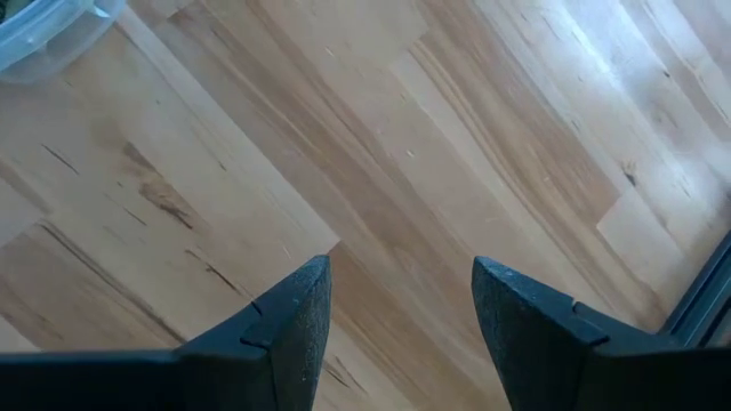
Pixel <237, 64> and the container at <34, 35> differ in depth, and the closer of them is the container at <34, 35>.
The z-distance from the camera to pixel <374, 242> is 8.1 inches.
When pixel <647, 230> and pixel <408, 30> are compared by camera distance, the farther is pixel <647, 230>.
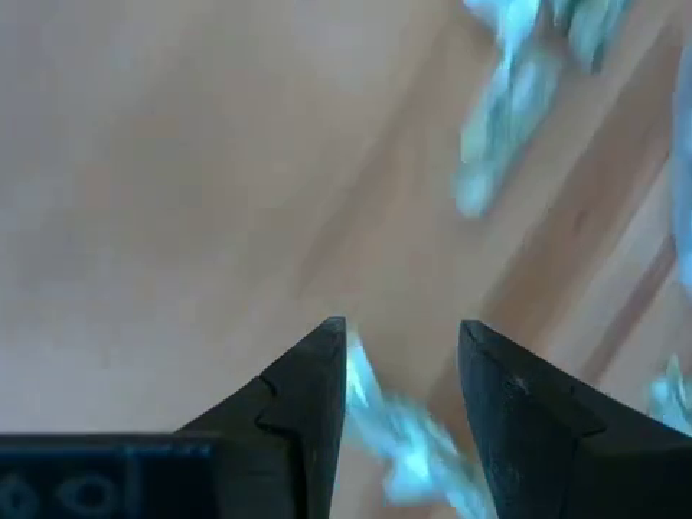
Pixel <512, 224> and pixel <519, 489> differ in depth, and the closer of them is pixel <519, 489>.
The z-distance from the camera to the pale green packet at <392, 424> is 6.5 inches.
When pixel <323, 343> and pixel <173, 278> are compared by camera distance, the farther is pixel <173, 278>.
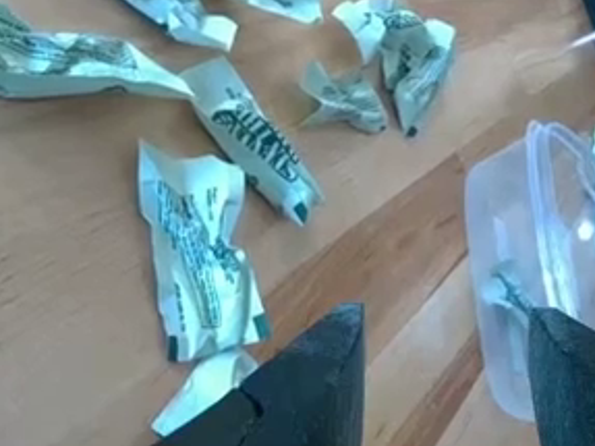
Pixel <146, 376> and pixel <212, 119> differ in depth, and the closer of them is pixel <146, 376>.
The z-distance from the camera to the packets at <204, 241> is 7.4 inches.
When pixel <210, 301> and pixel <90, 393> are compared by camera distance, the farther is pixel <210, 301>.
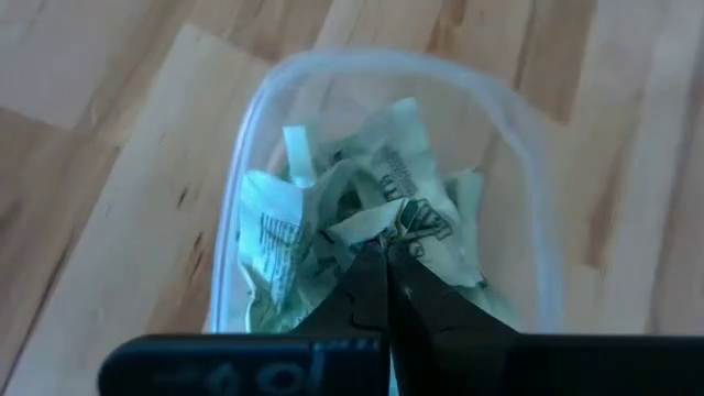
Pixel <545, 328> and the sweetener packets at <363, 235> differ in depth, and the closer of them is the sweetener packets at <363, 235>.
The z-distance from the camera to pixel <417, 242> is 4.1 inches.
When pixel <394, 121> and pixel <669, 259> are compared by camera distance, the farther is pixel <669, 259>.
